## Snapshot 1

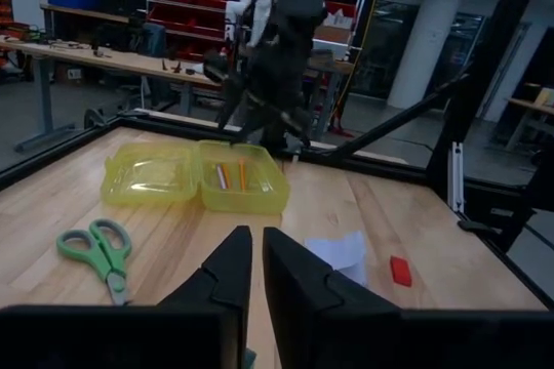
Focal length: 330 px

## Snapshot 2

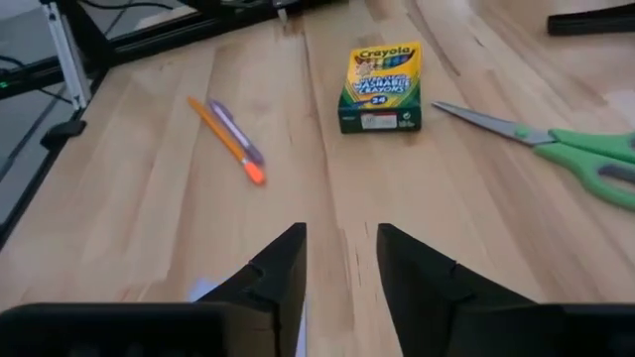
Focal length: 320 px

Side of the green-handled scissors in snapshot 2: right.
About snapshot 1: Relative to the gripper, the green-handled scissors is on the left.
